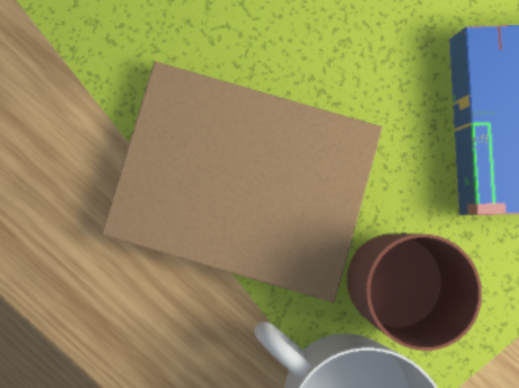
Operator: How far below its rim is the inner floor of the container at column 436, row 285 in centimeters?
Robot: 7.0
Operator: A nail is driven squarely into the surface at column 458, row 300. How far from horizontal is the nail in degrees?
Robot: 1
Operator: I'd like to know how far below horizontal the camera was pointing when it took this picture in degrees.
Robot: 87
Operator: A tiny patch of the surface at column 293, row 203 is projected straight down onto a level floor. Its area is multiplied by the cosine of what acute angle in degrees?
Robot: 0
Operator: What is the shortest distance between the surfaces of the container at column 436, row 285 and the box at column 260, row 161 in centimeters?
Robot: 0.5
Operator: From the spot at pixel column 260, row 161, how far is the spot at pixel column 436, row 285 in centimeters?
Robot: 13.3
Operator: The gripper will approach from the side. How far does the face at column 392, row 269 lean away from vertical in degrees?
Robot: 90
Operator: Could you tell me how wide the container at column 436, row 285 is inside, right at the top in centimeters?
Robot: 5.7
